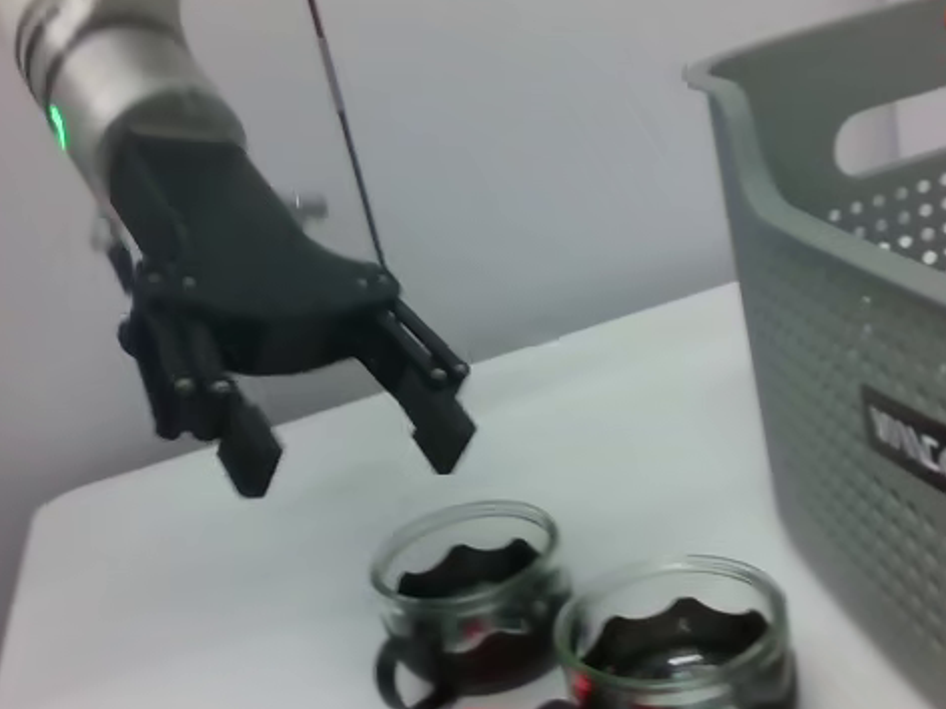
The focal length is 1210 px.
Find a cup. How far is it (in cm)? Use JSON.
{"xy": [674, 651], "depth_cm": 43.3}
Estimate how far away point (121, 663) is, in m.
0.56
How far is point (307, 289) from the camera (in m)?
0.39
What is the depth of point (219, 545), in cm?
65.1
